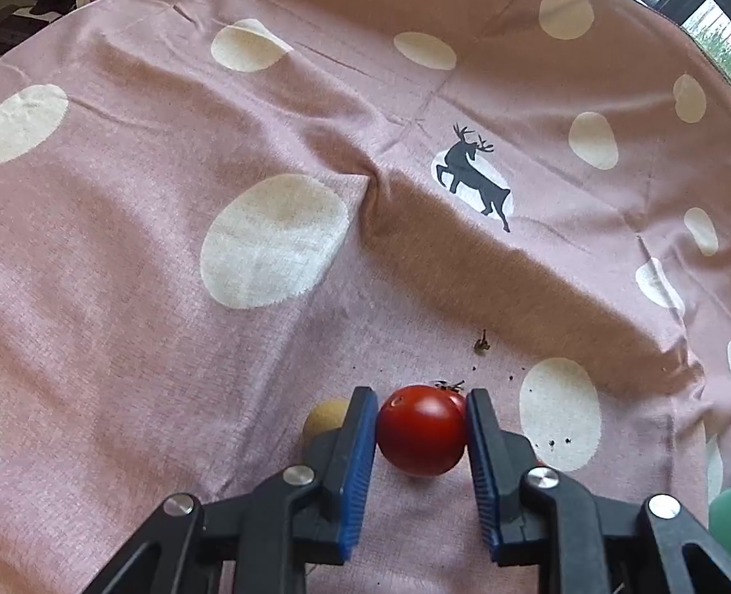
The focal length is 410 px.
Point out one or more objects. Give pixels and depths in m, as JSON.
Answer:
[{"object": "pink dotted cloth", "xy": [161, 237], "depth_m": 0.167}, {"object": "small tan fruit", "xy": [323, 418], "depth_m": 0.143}, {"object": "round red tomato", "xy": [421, 431], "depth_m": 0.123}]

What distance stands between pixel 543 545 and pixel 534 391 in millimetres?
155

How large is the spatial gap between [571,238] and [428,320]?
6.32 inches

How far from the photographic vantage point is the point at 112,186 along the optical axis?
16.9 cm

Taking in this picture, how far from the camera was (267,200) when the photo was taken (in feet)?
0.58

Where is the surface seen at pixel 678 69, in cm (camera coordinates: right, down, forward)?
(37.8, -29.3, 33.0)

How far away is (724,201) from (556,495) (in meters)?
0.56

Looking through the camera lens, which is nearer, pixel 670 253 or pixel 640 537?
pixel 640 537

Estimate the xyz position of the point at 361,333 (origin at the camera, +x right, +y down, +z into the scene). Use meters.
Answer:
(-0.002, 0.017, 0.187)

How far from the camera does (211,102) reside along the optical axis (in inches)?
8.06

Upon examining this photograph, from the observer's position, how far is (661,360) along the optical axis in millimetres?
217

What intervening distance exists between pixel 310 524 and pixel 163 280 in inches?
4.94

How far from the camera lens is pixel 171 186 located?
0.18 m

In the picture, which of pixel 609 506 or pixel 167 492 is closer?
pixel 609 506

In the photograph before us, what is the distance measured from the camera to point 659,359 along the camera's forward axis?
0.22 metres

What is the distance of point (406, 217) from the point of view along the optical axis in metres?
0.20

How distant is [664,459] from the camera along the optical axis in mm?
188
